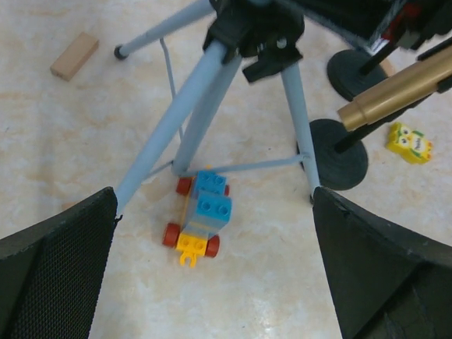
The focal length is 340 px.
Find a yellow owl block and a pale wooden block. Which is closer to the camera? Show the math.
Yellow owl block: at (407, 143), depth ≈ 53.0 cm
Pale wooden block: at (82, 48), depth ≈ 45.1 cm
Depths: 45.1 < 53.0
Closer to the camera: pale wooden block
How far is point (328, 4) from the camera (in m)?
0.15
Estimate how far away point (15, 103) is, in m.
0.41
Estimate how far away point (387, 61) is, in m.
0.62
